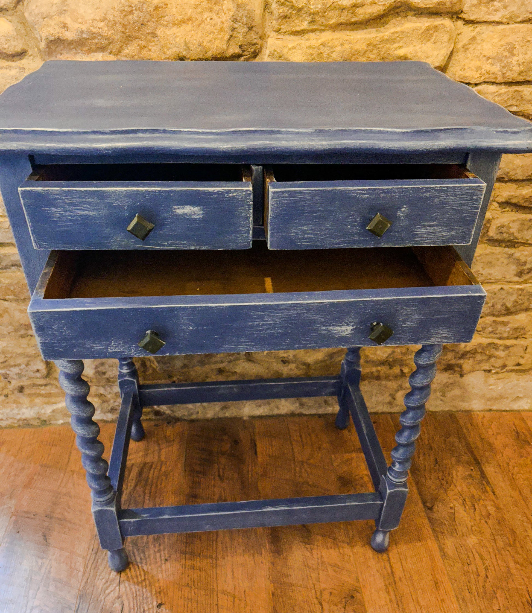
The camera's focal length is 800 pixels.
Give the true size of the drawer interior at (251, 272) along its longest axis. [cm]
58.1
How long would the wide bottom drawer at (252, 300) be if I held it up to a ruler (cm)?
56.1
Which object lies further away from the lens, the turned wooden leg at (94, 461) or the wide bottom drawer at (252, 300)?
turned wooden leg
